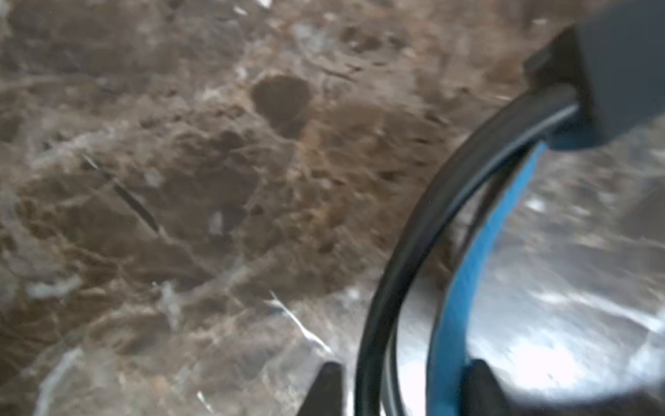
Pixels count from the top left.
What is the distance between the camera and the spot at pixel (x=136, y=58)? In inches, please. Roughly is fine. Estimated at 4 inches.
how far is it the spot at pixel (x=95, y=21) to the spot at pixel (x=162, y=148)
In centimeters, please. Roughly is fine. Estimated: 4 centimeters.
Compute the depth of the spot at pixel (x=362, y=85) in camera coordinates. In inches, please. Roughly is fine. Looks like 4 inches.
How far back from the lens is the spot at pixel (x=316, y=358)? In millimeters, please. Somewhere near 127 millimeters.
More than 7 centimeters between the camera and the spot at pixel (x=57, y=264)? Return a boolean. True
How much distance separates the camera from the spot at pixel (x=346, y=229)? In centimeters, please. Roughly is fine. The camera is 12 centimeters from the spot at pixel (x=346, y=229).
